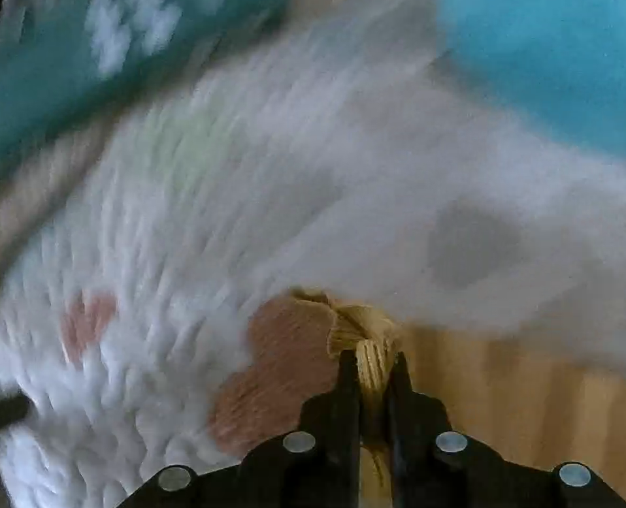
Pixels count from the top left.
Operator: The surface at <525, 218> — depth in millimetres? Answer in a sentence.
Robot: I'd estimate 212 mm.
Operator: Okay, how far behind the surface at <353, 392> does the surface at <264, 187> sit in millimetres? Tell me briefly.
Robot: By about 136 mm.
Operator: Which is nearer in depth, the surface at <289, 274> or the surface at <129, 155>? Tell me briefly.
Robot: The surface at <289, 274>.
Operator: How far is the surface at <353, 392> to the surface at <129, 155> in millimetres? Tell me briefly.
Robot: roughly 235 mm
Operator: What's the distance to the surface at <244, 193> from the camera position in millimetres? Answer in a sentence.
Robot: The depth is 233 mm.
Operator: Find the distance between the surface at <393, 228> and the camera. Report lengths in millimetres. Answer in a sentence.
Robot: The surface at <393, 228> sits about 215 mm away.
